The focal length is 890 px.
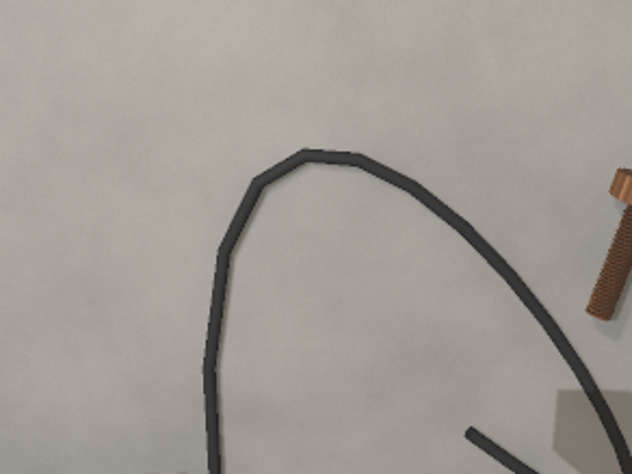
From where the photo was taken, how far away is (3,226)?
28.3 centimetres

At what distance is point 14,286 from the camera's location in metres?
0.290

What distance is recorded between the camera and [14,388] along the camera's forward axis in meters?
0.302

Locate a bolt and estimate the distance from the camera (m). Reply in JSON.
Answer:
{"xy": [628, 232], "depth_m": 0.274}

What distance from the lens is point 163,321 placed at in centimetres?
29.5

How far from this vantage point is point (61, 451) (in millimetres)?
310

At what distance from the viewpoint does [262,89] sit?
270 millimetres

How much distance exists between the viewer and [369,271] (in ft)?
0.953
